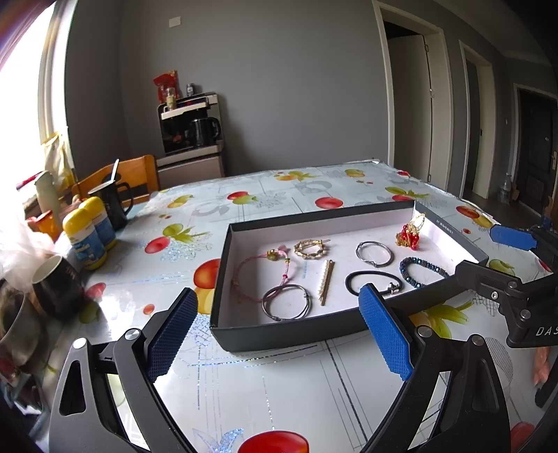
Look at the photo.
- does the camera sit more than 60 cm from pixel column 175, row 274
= no
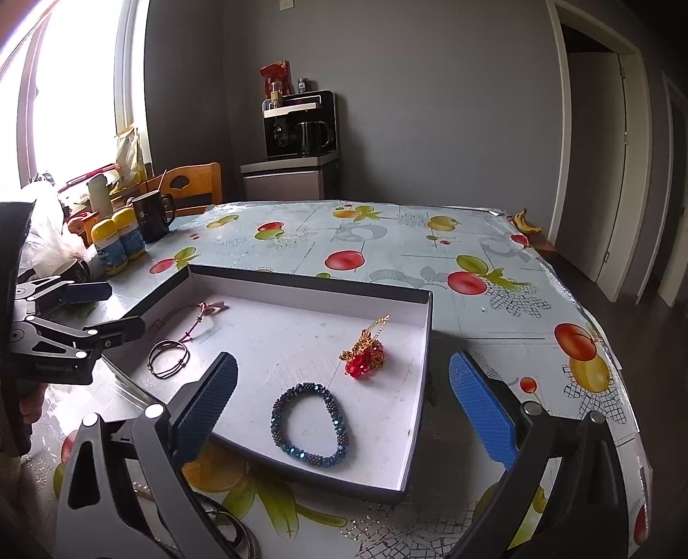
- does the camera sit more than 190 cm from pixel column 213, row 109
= no
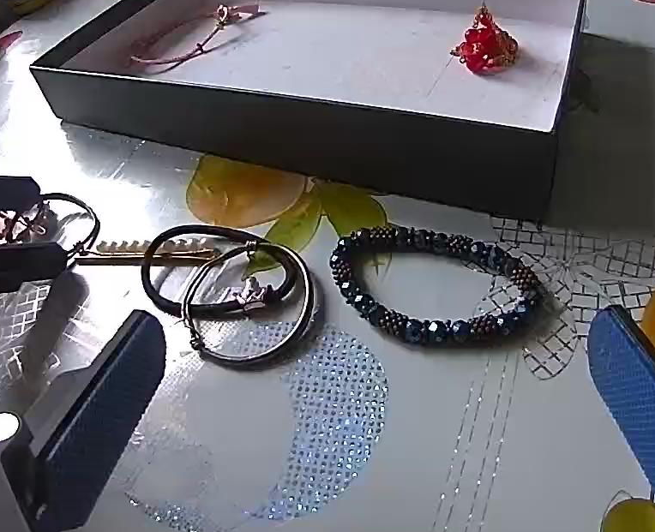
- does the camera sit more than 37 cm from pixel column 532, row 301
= no
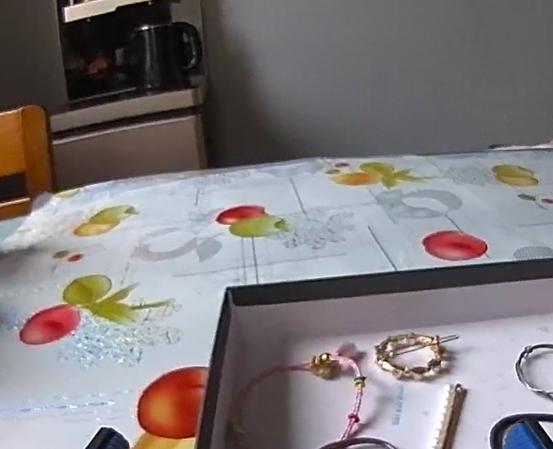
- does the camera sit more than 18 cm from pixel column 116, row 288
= yes
